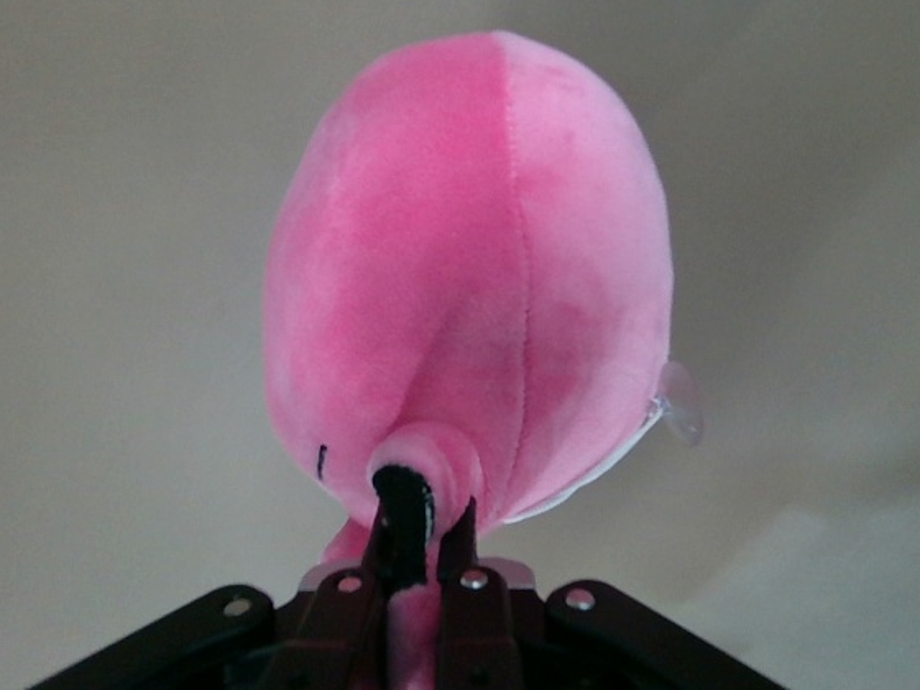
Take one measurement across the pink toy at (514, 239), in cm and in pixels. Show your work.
Real size ≈ 13.1 cm
Endpoints: (314, 473), (626, 109)
Size in pixels = √((626 - 314)² + (473 - 109)²) = 479 px
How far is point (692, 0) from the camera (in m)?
0.40
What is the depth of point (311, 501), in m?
0.65
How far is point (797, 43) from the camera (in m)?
0.41
